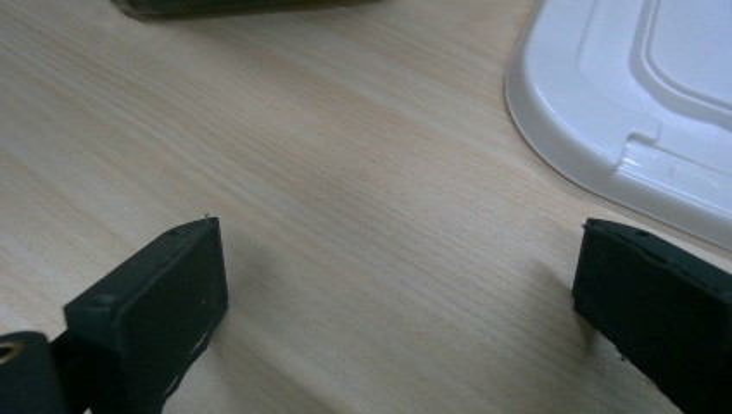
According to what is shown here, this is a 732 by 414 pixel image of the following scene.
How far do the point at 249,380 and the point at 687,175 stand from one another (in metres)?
0.128

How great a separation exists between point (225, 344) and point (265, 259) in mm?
23

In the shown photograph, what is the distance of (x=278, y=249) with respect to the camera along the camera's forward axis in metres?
0.105

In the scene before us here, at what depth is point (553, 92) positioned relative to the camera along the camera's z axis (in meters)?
0.114

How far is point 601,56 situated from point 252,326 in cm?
13.9

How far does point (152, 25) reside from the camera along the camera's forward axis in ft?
0.484

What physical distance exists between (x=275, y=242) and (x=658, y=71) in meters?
0.132

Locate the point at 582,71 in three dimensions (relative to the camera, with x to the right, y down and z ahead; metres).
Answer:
(0.071, -0.044, 0.120)

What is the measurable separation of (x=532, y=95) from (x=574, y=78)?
0.015m

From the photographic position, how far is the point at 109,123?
12.5cm

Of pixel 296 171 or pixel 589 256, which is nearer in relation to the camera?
pixel 589 256

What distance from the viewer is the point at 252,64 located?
13.8cm

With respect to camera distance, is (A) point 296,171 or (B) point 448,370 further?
(A) point 296,171

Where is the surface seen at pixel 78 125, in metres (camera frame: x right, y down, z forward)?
(-0.096, -0.028, 0.124)

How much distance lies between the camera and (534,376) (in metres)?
0.090

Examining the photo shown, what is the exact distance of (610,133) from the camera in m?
0.107

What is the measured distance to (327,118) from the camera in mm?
126

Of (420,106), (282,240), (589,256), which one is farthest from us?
(420,106)

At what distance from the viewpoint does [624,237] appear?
7.0cm

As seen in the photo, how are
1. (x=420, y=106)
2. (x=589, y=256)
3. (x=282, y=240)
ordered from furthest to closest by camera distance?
1. (x=420, y=106)
2. (x=282, y=240)
3. (x=589, y=256)

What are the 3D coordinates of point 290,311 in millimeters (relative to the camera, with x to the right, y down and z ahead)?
(-19, 27, 97)

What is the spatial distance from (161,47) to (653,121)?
169mm

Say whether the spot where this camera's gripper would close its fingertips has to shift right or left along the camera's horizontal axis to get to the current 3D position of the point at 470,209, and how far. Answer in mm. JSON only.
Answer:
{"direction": "right", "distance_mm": 22}

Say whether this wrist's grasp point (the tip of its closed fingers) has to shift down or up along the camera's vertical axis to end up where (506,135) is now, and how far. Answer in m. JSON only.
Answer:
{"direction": "up", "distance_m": 0.032}

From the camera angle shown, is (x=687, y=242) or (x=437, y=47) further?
(x=437, y=47)

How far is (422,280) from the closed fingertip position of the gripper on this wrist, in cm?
1.7

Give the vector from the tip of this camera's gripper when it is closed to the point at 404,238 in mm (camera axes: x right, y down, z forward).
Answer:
(2, 0, -6)
